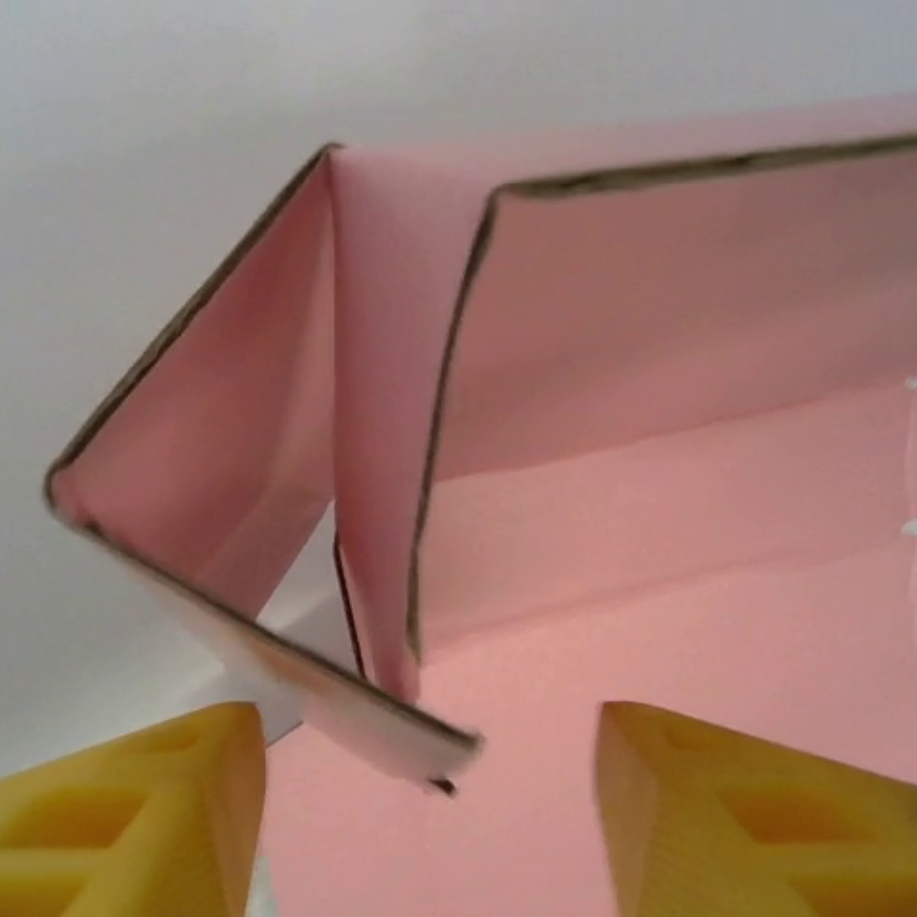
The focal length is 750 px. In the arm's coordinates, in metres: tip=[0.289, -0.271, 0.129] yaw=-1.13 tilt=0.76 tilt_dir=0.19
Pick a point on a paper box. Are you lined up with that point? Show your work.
Paper box: pixel (644, 447)
Spot straight below the gripper: (345, 698)
Error right in the picture ≈ 0.088 m
Error up in the picture ≈ 0.072 m
Picture right, in the arm's axes = (cos(yaw), sin(yaw)) = (cos(-1.13), sin(-1.13)) = (0.427, -0.904)
Picture up, in the arm's axes = (-sin(yaw), cos(yaw)) = (0.904, 0.427)
Move = error right × picture right + error up × picture up = 0.088 × (0.427, -0.904) + 0.072 × (0.904, 0.427) = (0.103, -0.049) m
Target = tip + move = (0.289, -0.271) + (0.103, -0.049) = (0.392, -0.320) m
Length of the move = √(0.103² + (-0.049)²) = 0.114 m
Lined up (within 0.02 m)? 0.114 ≥ 0.02, so no
